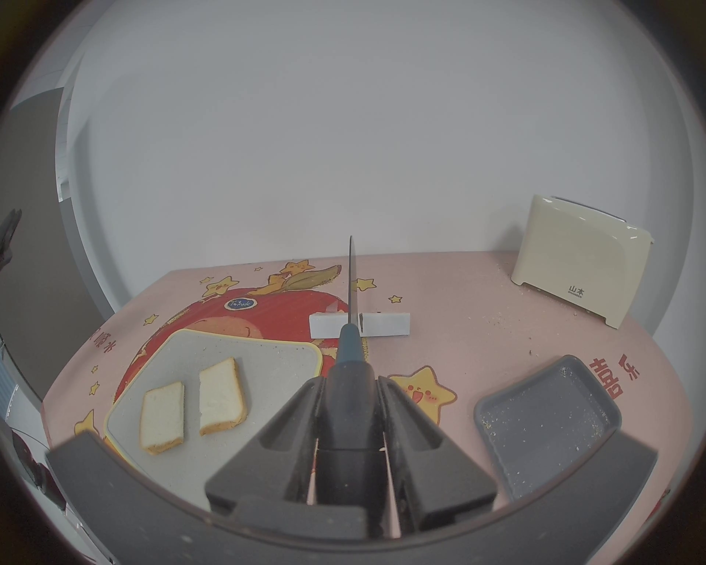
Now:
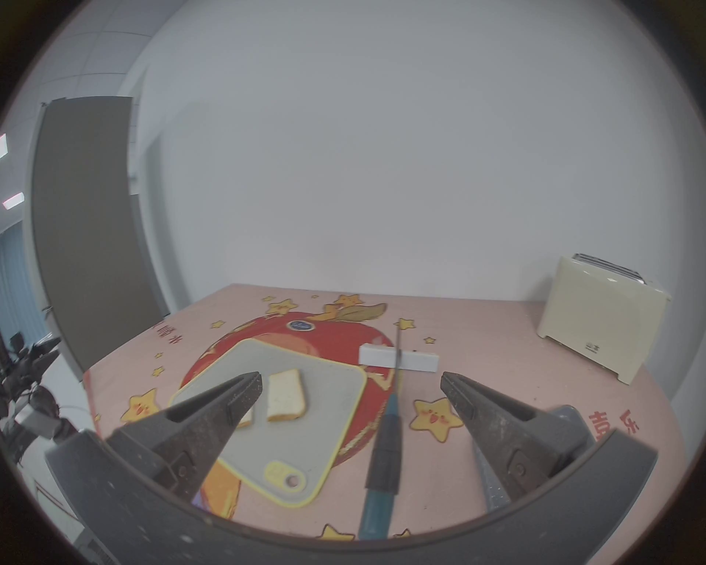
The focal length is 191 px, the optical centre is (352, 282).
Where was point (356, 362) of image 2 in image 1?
[308, 337]
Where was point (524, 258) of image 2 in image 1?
[488, 204]
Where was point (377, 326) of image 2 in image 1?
[330, 290]
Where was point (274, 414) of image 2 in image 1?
[208, 423]
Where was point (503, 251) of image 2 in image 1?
[466, 197]
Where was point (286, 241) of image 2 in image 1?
[219, 210]
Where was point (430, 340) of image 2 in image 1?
[396, 299]
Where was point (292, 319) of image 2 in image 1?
[231, 297]
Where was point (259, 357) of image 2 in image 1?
[191, 350]
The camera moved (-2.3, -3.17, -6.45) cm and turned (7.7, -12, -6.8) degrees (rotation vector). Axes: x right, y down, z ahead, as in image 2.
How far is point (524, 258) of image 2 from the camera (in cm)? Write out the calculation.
Same point in image 1: (488, 204)
Lens distortion: too large to triangulate
Estimated depth ≈ 36.9 cm
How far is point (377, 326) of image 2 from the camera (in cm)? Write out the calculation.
Same point in image 1: (330, 290)
Lens distortion: small
With the camera's turn undone = (330, 290) rotated by (-7.7, 12, 6.8) degrees = (368, 316)
Shift in y = 316 - 326 = -10 px
Pixels from centre = 316 - 282 = 34 px
Depth = (focal length · move down - pixels from centre · move ahead) / shift = (191 · (-3.17) - 34 · (-6.45)) / (-10) = (-605.47 - (-219.3)) / (-10) = -386.17 / (-10) = 38.6 cm
